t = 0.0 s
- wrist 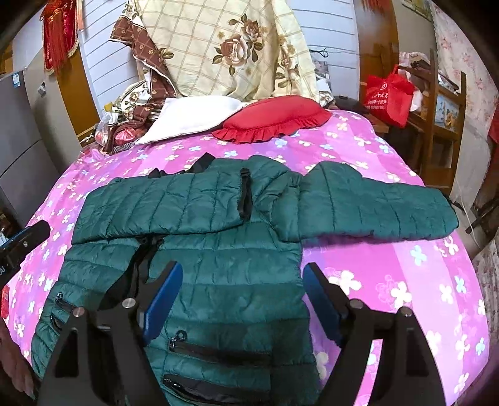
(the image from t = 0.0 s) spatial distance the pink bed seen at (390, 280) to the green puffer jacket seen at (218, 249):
245 mm
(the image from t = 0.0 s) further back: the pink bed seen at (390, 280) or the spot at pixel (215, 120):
the spot at pixel (215, 120)
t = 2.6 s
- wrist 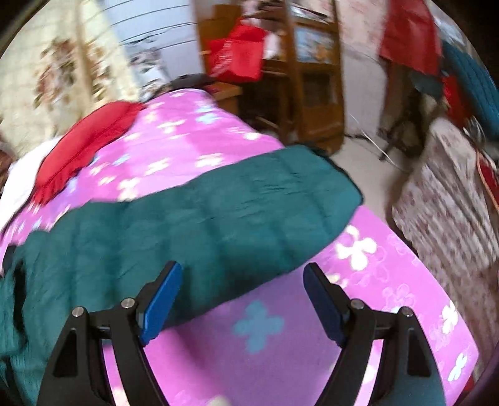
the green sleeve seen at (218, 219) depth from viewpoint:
167 mm
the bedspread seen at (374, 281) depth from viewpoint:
132 mm
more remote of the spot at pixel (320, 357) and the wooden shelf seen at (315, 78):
the wooden shelf seen at (315, 78)
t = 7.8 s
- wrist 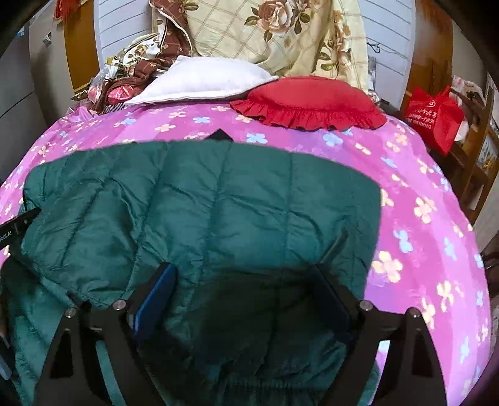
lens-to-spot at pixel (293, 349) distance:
80 mm
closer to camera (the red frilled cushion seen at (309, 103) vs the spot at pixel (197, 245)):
the spot at pixel (197, 245)
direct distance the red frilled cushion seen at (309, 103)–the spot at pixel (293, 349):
397 mm
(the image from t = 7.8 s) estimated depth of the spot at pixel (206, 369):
75 mm
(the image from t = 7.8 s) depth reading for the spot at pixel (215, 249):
106 mm
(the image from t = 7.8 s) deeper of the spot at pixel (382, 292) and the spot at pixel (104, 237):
the spot at pixel (382, 292)
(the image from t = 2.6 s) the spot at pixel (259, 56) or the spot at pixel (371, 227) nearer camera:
the spot at pixel (371, 227)
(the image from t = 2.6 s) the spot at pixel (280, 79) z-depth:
630 mm
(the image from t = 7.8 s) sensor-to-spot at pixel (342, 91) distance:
354 mm
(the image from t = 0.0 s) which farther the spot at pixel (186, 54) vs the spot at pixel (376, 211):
the spot at pixel (186, 54)
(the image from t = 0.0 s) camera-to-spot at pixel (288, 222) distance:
235 mm
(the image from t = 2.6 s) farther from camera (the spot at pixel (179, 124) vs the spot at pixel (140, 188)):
the spot at pixel (179, 124)
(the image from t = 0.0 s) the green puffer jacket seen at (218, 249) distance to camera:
249 mm
